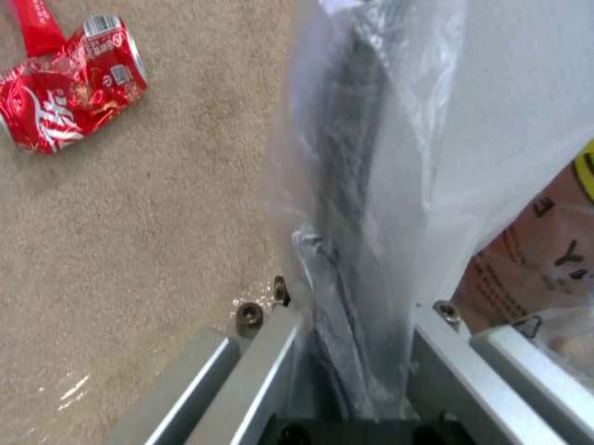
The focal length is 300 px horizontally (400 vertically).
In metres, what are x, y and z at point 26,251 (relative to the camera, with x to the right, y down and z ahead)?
(-0.269, 0.025, 0.296)

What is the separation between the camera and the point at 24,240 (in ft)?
0.969

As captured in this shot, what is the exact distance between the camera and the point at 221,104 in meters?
0.392

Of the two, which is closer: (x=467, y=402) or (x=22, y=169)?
(x=467, y=402)

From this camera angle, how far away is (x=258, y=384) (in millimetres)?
70

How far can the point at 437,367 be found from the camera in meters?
0.077

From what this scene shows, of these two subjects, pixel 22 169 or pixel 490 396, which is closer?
pixel 490 396

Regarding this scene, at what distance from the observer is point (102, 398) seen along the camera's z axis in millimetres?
319

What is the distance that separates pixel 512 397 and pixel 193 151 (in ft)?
1.202

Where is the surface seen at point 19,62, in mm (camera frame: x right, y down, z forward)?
(-279, -117, 301)

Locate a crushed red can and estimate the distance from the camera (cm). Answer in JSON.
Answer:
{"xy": [67, 92], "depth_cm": 29.6}

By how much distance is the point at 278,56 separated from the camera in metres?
0.434

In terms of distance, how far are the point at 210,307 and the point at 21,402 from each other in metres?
0.188

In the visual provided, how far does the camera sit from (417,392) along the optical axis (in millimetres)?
87

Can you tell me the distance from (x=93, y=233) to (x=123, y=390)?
133mm

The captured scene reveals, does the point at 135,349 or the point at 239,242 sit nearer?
the point at 135,349

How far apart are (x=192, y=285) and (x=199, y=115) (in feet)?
0.524

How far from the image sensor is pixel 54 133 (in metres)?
0.294
